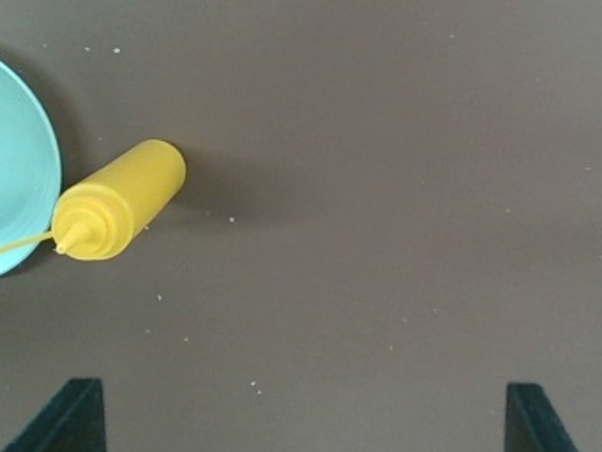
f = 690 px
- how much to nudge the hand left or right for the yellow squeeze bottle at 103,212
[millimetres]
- 133 millimetres left
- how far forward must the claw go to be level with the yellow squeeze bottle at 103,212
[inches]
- 9.0 inches
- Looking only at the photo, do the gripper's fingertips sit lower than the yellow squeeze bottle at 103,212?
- yes
